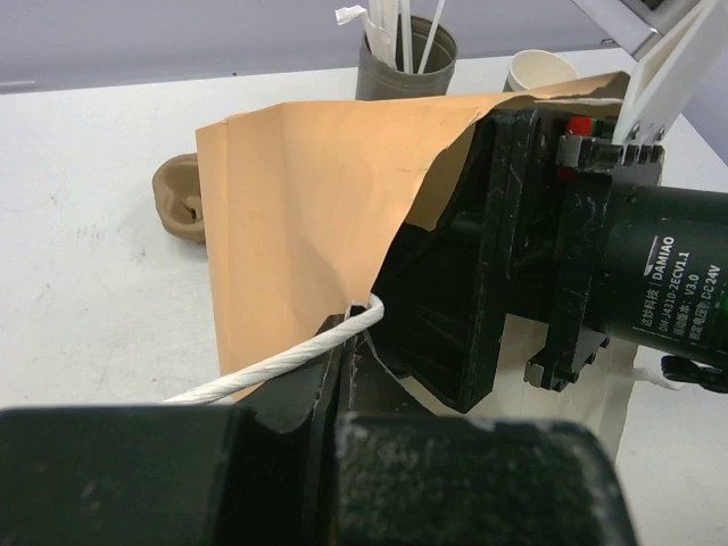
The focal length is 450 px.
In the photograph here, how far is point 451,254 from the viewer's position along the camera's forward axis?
0.17 m

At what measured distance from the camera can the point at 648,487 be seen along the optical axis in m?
0.41

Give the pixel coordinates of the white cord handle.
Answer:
[273,364]

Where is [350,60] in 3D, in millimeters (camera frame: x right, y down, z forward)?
(-17, -348, 714)

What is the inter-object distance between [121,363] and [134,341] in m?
0.02

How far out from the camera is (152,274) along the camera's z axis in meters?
0.47

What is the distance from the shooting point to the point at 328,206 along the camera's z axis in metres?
0.16

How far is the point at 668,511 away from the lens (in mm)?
407

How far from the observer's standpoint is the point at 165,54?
0.63 meters

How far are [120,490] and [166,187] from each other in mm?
486

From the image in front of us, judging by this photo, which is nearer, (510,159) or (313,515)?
(313,515)

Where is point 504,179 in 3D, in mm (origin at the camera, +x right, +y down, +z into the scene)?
(43, -30, 134)

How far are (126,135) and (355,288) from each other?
554 millimetres

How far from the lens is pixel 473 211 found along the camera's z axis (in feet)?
0.49

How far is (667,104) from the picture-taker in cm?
15.3

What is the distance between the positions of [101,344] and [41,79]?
42.8 cm

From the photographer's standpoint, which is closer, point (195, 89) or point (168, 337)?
point (168, 337)

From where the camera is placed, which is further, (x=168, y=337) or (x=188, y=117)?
(x=188, y=117)
